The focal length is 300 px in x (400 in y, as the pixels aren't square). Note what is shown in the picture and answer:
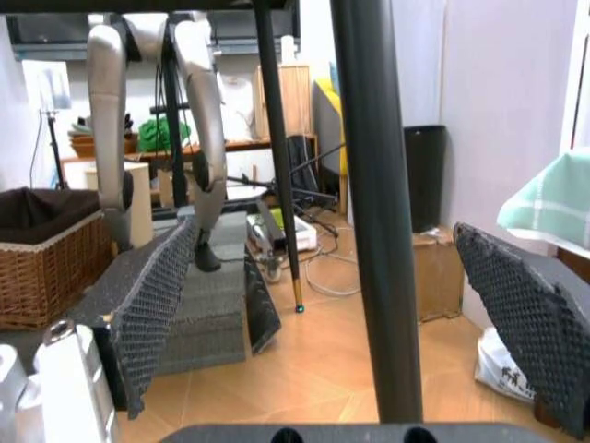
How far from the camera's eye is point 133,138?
2.052 m

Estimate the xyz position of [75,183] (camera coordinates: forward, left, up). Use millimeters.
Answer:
(1957, 1451, 188)

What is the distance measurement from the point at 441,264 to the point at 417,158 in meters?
0.252

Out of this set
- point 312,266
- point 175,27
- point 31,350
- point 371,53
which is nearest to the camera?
point 371,53

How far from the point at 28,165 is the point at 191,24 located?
2030mm

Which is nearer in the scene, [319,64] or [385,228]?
[385,228]

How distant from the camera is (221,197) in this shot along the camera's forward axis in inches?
37.54

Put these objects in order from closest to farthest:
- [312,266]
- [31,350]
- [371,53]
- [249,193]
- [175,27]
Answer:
[371,53], [31,350], [175,27], [312,266], [249,193]

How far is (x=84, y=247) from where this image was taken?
3.100ft

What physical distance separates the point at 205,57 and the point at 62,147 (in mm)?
1907

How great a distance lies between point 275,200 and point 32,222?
51.20 inches

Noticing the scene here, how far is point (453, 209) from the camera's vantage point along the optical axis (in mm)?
956

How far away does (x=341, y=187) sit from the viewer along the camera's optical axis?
1.960 metres

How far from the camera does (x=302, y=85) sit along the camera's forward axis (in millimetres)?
2169

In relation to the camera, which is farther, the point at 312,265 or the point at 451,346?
the point at 312,265

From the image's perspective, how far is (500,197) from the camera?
79.0 cm

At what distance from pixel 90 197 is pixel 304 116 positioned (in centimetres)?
149.4

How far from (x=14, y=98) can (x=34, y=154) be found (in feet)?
0.992

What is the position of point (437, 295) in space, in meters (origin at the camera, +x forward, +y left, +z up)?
(0.913, -0.450, -0.174)

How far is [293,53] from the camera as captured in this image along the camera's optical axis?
2208 millimetres

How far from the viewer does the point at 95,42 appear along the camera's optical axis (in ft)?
2.649

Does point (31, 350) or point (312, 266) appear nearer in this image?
point (31, 350)

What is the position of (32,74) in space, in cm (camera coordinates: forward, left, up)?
(162.8, 144.2, 60.9)
